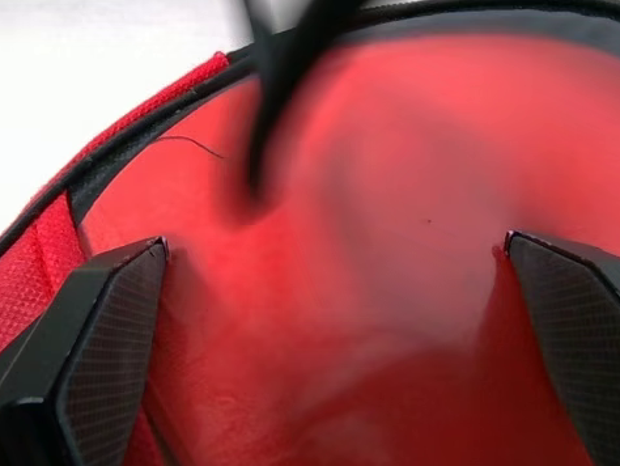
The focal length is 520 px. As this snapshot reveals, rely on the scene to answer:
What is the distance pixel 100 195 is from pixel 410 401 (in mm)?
78

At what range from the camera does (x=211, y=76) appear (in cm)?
11.7

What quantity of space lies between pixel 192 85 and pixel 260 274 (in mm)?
49

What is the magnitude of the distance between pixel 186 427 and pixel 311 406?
2.2 centimetres

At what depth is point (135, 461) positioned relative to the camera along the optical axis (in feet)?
0.274

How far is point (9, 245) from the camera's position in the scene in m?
0.102

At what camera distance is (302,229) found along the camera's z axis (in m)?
0.103

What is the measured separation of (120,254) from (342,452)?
5.0 centimetres

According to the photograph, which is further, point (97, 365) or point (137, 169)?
point (137, 169)

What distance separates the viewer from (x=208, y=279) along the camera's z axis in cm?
10.0

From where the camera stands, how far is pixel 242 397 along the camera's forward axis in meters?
0.093

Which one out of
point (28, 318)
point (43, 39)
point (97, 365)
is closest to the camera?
point (97, 365)

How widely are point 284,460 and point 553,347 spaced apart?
0.160ft

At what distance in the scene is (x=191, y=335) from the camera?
0.096 meters

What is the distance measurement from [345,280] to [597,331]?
1.67 inches

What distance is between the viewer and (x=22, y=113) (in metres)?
0.129

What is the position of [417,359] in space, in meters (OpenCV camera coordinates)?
(0.019, 0.023, 0.096)

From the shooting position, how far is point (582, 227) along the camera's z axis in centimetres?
10.6

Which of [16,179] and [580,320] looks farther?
[16,179]

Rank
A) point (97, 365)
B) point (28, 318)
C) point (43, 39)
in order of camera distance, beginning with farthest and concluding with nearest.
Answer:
point (43, 39) → point (28, 318) → point (97, 365)

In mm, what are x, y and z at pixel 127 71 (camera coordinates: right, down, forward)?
(-49, -44, 135)

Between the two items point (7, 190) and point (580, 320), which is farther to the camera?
point (7, 190)

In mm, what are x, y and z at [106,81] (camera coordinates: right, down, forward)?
(-55, -41, 133)
